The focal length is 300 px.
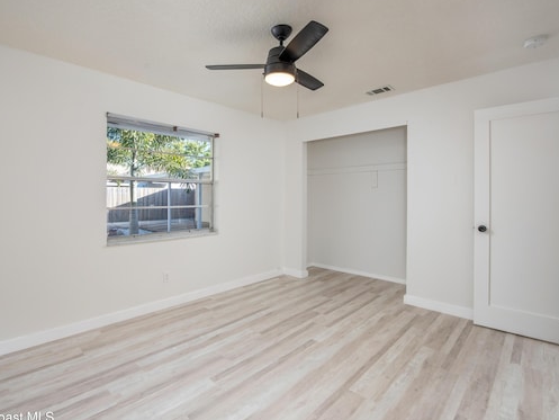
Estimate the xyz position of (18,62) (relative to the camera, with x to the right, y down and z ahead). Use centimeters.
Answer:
(-228, -129, 243)

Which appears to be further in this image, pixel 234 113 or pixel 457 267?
pixel 234 113

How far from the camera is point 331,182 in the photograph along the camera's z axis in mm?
5573

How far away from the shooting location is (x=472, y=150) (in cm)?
338

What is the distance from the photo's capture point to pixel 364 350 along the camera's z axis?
2685mm

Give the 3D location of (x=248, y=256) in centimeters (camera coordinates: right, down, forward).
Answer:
(-50, 70, 458)

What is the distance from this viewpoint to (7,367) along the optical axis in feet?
7.39

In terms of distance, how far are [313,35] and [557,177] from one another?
103 inches

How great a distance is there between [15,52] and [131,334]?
274 centimetres

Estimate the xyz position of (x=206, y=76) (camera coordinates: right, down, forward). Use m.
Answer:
(-0.79, -1.42, 3.09)

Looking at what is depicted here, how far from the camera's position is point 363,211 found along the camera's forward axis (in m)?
5.17

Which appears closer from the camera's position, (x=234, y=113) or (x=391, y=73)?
(x=391, y=73)

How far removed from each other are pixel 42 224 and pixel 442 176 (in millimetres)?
4196

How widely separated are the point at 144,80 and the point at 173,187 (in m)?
1.28

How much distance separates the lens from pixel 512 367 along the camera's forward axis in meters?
2.52

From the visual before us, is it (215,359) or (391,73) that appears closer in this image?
(215,359)

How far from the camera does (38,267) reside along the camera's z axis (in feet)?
8.53

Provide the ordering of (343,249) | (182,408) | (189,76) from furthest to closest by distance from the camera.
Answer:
1. (343,249)
2. (189,76)
3. (182,408)

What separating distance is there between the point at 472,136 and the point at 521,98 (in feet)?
1.69

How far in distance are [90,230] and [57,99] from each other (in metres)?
1.29

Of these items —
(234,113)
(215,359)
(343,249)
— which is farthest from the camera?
(343,249)

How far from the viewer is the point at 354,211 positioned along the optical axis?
5.28m

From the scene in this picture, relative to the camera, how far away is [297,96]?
380 centimetres
